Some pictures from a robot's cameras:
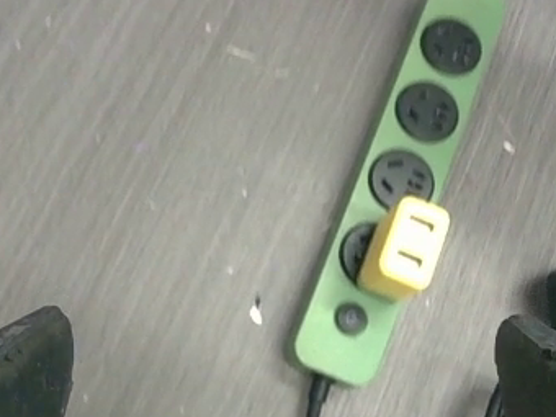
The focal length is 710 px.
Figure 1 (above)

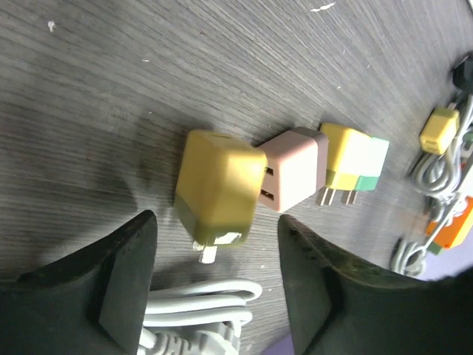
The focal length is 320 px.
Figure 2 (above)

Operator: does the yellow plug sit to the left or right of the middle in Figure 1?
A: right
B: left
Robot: A
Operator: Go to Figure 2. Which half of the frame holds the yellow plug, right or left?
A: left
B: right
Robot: B
